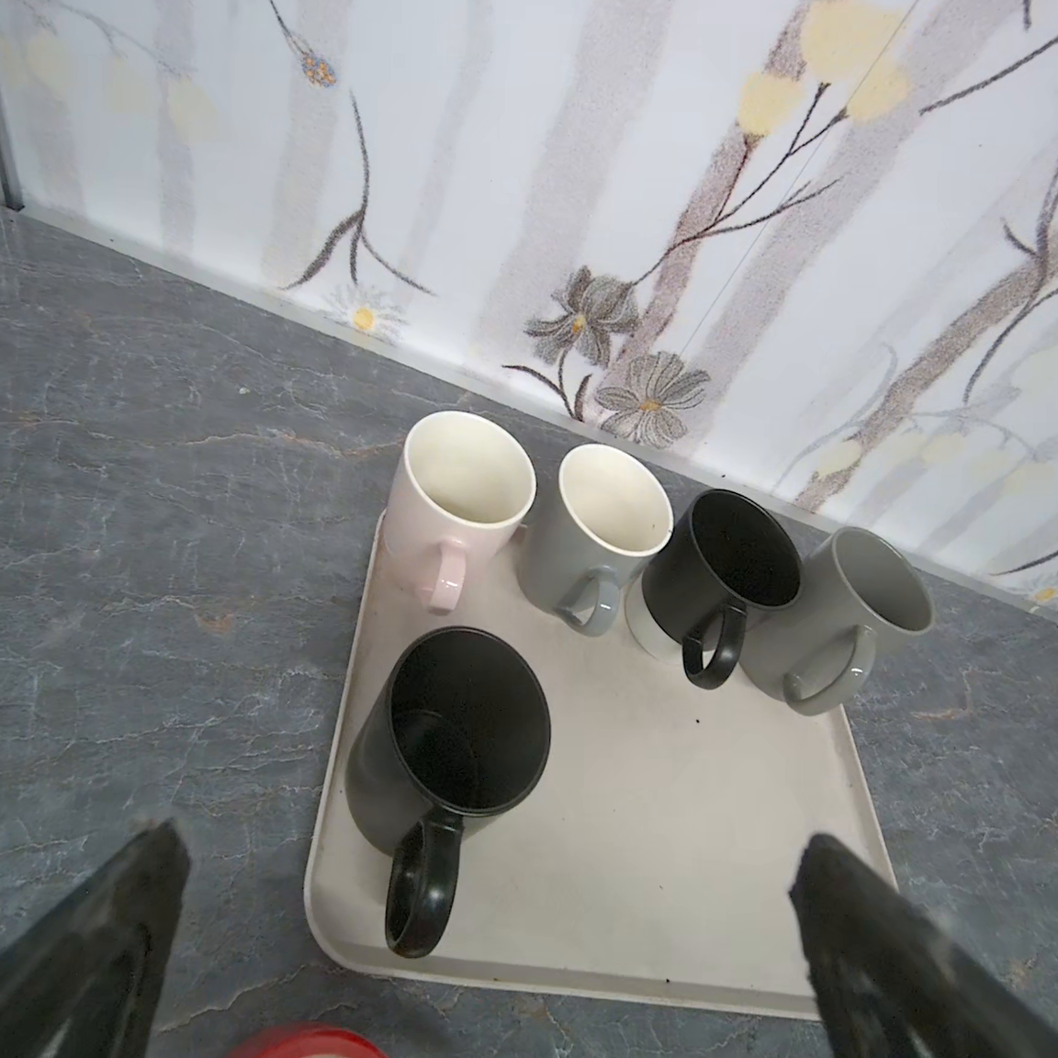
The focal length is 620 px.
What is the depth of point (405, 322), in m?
0.566
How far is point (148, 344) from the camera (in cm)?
45.3
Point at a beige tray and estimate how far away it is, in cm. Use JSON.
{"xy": [623, 885], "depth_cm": 34.7}
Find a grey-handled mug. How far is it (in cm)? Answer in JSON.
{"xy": [812, 647], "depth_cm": 41.4}
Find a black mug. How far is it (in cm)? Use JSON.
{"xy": [726, 548], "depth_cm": 43.3}
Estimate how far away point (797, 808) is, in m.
0.416
